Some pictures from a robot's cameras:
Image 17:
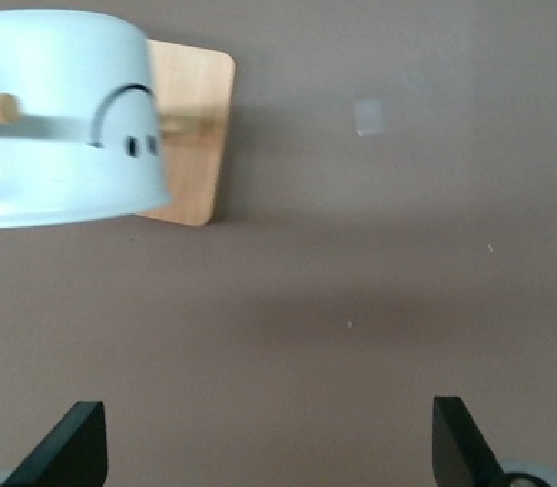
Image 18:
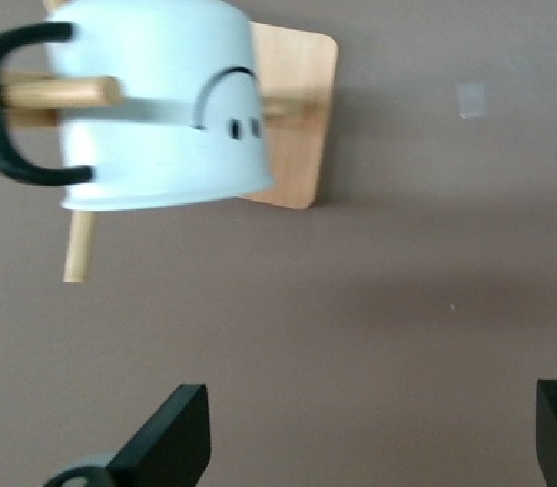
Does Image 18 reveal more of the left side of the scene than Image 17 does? yes
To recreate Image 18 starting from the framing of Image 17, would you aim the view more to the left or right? left
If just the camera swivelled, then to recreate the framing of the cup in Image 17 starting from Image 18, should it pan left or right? right
